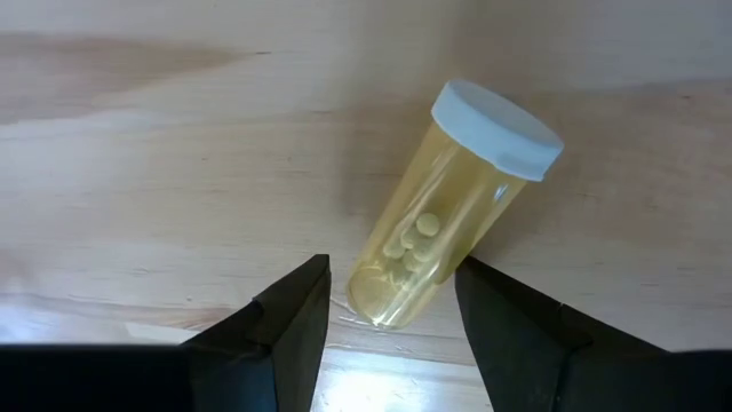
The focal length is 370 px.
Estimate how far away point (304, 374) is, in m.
0.07
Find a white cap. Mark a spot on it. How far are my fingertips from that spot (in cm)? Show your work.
Where the fingertips would meet: at (402, 273), depth ≈ 11.0 cm
White cap: at (496, 132), depth ≈ 7.4 cm
Ahead = object depth - fingertip depth = 7.4 - 11.0 = -3.6 cm
Right of the fingertips ≈ 1.6 cm
Down from the fingertips ≈ -3.4 cm
Total distance = sqrt(ahead^2 + right^2 + down^2) = sqrt((-3.6)^2 + 1.6^2 + (-3.4)^2) = 5.2 cm
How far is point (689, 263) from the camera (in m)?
0.09
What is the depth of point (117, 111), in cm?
11.4
